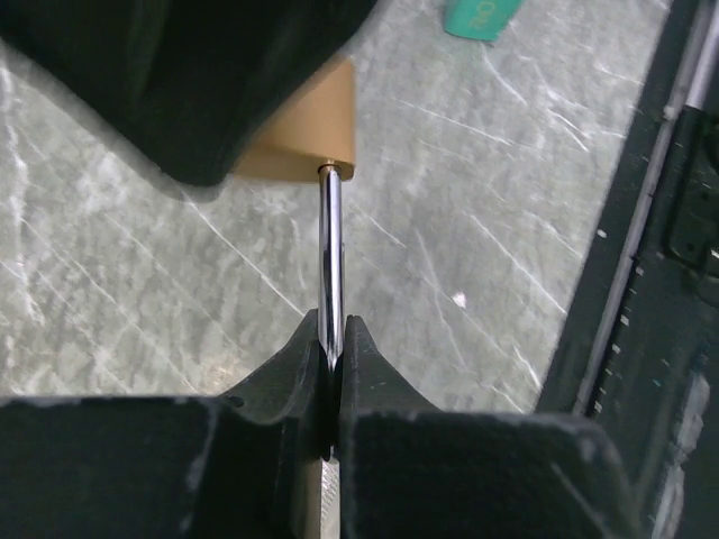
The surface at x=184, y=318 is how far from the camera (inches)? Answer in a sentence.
Looking through the camera, the surface at x=184, y=318 is about 10.5 in away.
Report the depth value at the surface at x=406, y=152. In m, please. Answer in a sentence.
Looking through the camera, the surface at x=406, y=152 is about 0.296 m away.
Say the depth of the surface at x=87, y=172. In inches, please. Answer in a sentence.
The surface at x=87, y=172 appears at a camera distance of 10.6 in.
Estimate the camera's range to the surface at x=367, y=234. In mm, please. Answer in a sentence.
The depth of the surface at x=367, y=234 is 286 mm.
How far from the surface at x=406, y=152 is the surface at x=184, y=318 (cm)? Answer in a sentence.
Going straight from the surface at x=184, y=318 to the surface at x=406, y=152 covers 17.8 cm.
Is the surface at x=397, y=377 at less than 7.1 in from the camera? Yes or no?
yes
